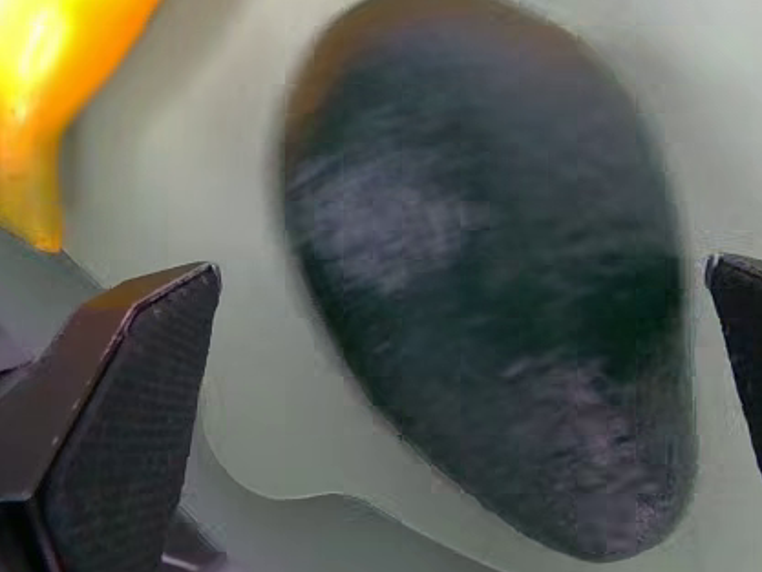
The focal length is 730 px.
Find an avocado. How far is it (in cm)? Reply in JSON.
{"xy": [486, 267], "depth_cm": 8.7}
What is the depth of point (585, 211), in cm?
9.0
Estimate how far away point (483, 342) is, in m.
0.086
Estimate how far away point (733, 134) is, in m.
0.134
